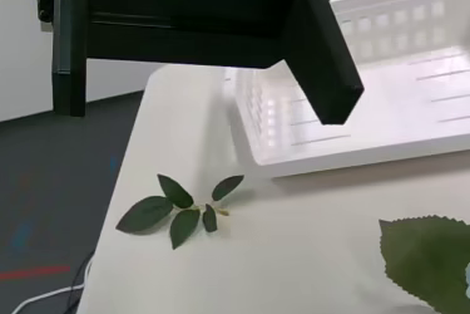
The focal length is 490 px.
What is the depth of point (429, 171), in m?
0.54
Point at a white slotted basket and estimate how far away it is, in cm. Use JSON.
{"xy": [436, 63], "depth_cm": 69.0}
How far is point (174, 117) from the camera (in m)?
0.78
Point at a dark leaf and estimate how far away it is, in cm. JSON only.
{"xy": [144, 214], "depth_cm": 59.1}
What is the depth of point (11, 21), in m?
2.31
